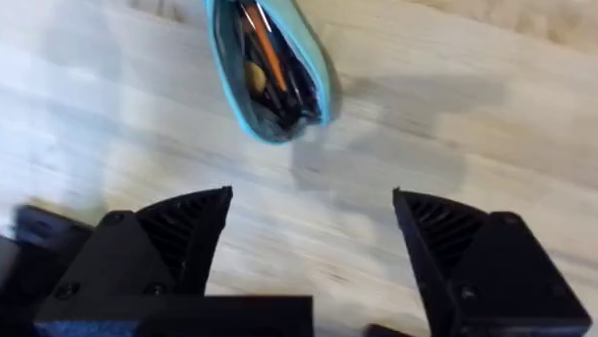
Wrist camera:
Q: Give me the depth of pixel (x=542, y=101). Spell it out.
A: Three hundred eighty-six millimetres.
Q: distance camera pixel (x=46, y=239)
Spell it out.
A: Four hundred eighty-nine millimetres.
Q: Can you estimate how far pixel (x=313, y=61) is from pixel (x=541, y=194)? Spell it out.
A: Three hundred one millimetres.
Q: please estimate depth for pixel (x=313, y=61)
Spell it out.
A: Three hundred thirty-four millimetres.
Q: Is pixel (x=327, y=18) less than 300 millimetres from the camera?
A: No.
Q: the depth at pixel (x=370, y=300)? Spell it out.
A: Four hundred fifty-seven millimetres.
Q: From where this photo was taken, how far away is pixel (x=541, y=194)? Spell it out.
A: Four hundred four millimetres.
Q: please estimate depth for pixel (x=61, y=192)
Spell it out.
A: Four hundred ninety-four millimetres.
